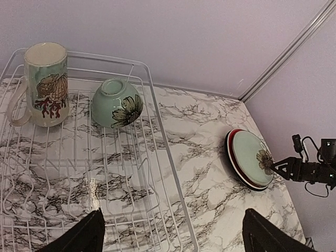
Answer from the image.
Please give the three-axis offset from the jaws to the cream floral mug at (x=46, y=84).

Left 19.6 centimeters, then up 5.7 centimeters, then forward 16.9 centimeters

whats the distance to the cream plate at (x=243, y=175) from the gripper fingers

41.5 centimeters

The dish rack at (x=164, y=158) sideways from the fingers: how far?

Left 1.9 centimeters

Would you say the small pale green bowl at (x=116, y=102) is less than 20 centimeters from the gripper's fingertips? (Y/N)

N

